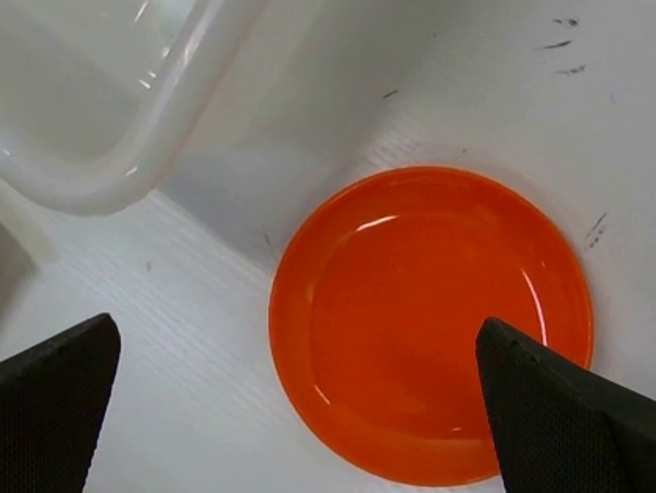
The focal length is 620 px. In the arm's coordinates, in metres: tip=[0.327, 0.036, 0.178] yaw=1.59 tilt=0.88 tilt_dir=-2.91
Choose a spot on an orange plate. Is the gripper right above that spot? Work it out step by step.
Orange plate: pixel (391, 278)
Spot straight below the gripper: (390, 285)
Error right in the image ≈ 0.000 m
Error up in the image ≈ 0.003 m
Image right, in the arm's axes = (cos(yaw), sin(yaw)) = (cos(1.59), sin(1.59)) = (-0.019, 1.000)
Image up, in the arm's axes = (-sin(yaw), cos(yaw)) = (-1.000, -0.019)
Move = error right × image right + error up × image up = 0.000 × (-0.019, 1.000) + 0.003 × (-1.000, -0.019) = (-0.003, 0.000) m
Target = tip + move = (0.327, 0.036) + (-0.003, 0.000) = (0.324, 0.036) m
Length of the move = √((-0.003)² + 0.000²) = 0.003 m
Lined up (within 0.02 m)? 0.003 < 0.02, so yes
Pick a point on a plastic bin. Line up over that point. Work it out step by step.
Plastic bin: pixel (63, 19)
Spot straight below the gripper: (390, 285)
Error right in the image ≈ -0.187 m
Error up in the image ≈ 0.148 m
Image right, in the arm's axes = (cos(yaw), sin(yaw)) = (cos(1.59), sin(1.59)) = (-0.019, 1.000)
Image up, in the arm's axes = (-sin(yaw), cos(yaw)) = (-1.000, -0.019)
Move = error right × image right + error up × image up = -0.187 × (-0.019, 1.000) + 0.148 × (-1.000, -0.019) = (-0.144, -0.190) m
Target = tip + move = (0.327, 0.036) + (-0.144, -0.190) = (0.183, -0.154) m
Length of the move = √((-0.144)² + (-0.190)²) = 0.238 m
Lined up before moving (within 0.02 m)? 0.238 ≥ 0.02, so no
